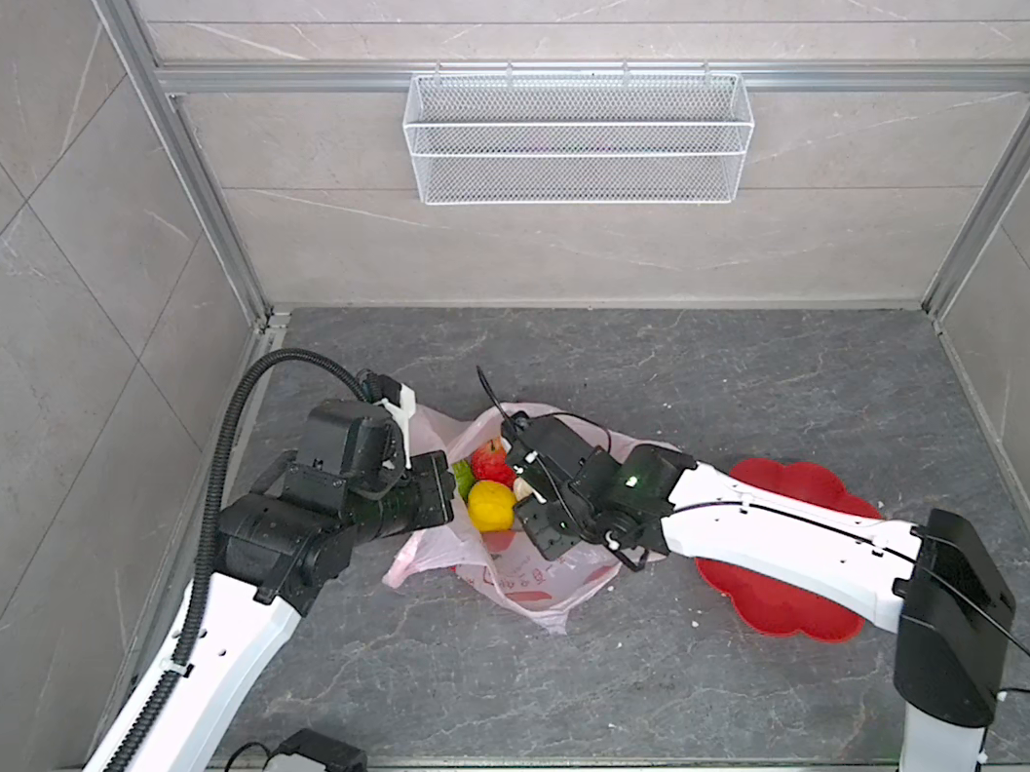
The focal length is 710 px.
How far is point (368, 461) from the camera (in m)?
0.555
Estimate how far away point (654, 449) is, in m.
0.603
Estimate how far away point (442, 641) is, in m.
0.873
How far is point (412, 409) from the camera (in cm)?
69.0
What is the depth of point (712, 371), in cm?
114.6
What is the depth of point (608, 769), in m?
0.791
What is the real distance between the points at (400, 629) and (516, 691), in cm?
16.6
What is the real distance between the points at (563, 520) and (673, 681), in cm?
30.0
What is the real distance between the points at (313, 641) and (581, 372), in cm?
54.2
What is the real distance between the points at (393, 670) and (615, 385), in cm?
52.1
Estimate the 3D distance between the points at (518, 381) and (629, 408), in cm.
18.1
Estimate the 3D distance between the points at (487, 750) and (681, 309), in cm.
75.0
